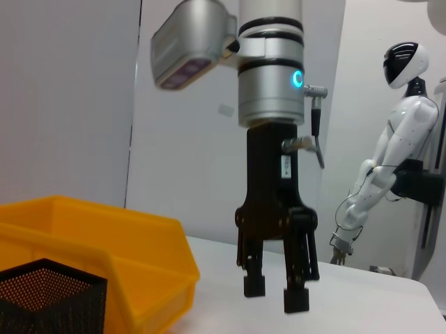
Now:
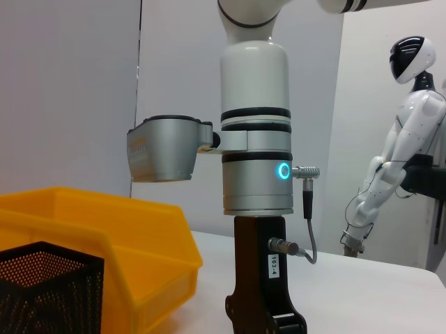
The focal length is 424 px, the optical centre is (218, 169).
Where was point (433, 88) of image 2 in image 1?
[425, 94]
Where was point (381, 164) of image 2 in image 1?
[372, 168]
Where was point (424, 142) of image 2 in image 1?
[415, 148]
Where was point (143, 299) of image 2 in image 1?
[143, 316]
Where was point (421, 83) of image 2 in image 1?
[414, 89]
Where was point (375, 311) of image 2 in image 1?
[365, 324]
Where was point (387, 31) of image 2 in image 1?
[381, 35]
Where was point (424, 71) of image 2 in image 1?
[416, 77]
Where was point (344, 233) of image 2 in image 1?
[334, 235]
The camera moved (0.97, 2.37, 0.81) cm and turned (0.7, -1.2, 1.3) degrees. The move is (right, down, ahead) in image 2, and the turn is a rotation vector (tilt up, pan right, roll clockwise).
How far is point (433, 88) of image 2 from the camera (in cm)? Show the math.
Same point in image 1: (425, 94)
Lens distortion: small
With the camera's turn undone = (425, 94) rotated by (-0.7, 1.2, -1.3) degrees = (434, 94)
Shift in y = 94 − 88 = 6 px, too small to triangulate
Depth by eye ≈ 195.2 cm
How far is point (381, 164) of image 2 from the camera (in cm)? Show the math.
Same point in image 1: (372, 168)
Lens distortion: small
With the camera's turn undone = (372, 168) rotated by (-0.7, 1.2, -1.3) degrees = (382, 170)
Shift in y = 170 − 164 = 6 px, too small to triangulate
Depth by eye ≈ 197.7 cm
